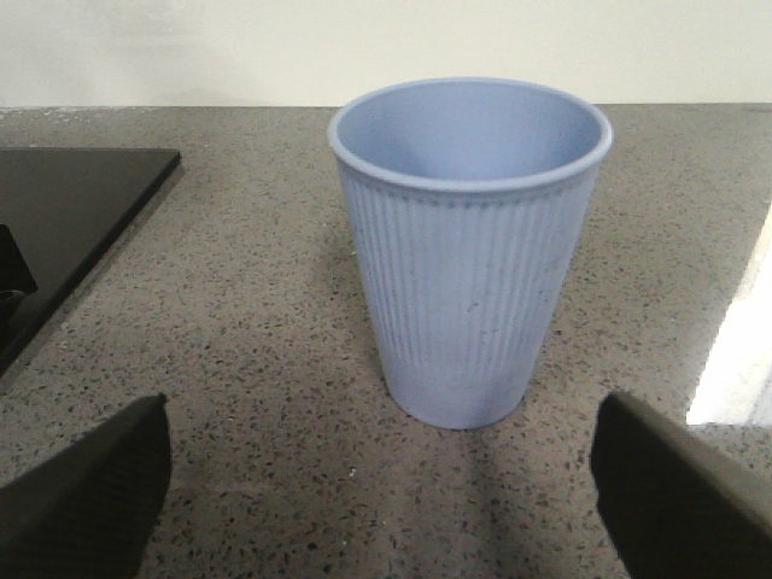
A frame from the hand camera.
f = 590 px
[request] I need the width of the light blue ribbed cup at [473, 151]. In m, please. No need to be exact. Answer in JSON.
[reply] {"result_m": 0.07}
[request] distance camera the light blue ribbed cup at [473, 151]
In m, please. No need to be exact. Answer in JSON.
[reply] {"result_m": 0.21}
